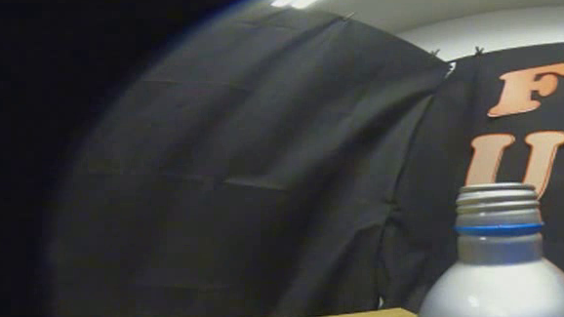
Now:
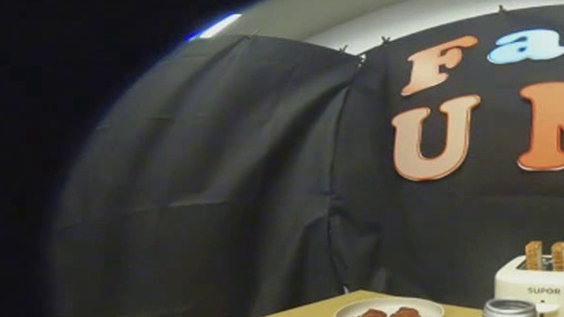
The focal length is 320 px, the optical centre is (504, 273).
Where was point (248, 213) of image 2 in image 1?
[303, 205]
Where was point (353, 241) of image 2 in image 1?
[402, 255]
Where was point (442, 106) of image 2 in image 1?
[528, 137]
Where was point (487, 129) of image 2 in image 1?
out of view
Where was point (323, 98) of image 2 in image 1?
[406, 101]
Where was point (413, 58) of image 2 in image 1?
[505, 76]
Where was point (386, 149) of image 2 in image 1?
[460, 170]
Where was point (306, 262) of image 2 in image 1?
[349, 267]
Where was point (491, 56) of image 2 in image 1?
out of view
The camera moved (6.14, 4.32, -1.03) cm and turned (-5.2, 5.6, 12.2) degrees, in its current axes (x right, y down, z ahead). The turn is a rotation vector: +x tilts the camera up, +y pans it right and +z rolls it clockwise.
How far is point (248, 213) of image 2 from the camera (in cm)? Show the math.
Same point in image 1: (303, 205)
Lens distortion: too large to triangulate
Estimated depth ≈ 64.7 cm
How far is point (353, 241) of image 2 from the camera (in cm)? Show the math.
Same point in image 1: (402, 255)
Lens distortion: too large to triangulate
Estimated depth ≈ 89.2 cm
